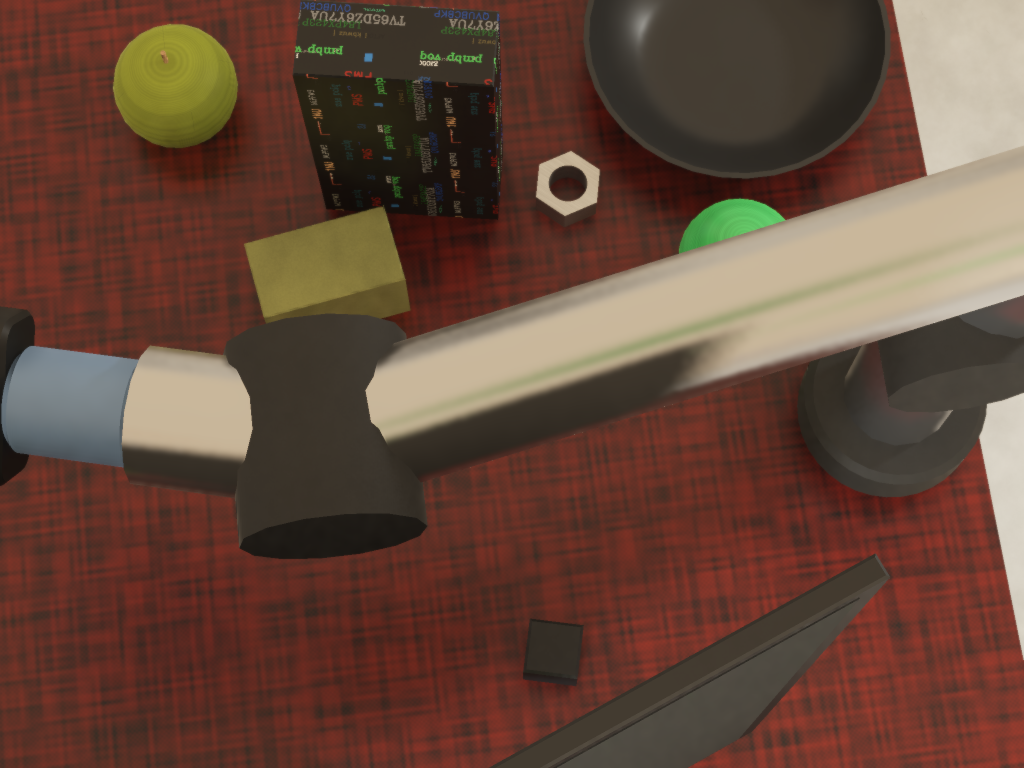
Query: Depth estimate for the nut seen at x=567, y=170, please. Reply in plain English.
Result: Depth: 1.076 metres.
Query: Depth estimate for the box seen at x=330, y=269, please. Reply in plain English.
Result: Depth: 1.018 metres.
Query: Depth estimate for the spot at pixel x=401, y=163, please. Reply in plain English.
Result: Depth: 1.012 metres.
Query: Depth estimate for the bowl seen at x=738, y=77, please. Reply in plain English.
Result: Depth: 1.097 metres.
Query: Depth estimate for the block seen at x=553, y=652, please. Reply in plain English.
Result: Depth: 0.985 metres.
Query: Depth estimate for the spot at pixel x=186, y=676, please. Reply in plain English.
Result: Depth: 1.010 metres.
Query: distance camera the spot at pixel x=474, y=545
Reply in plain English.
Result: Its depth is about 1.028 metres.
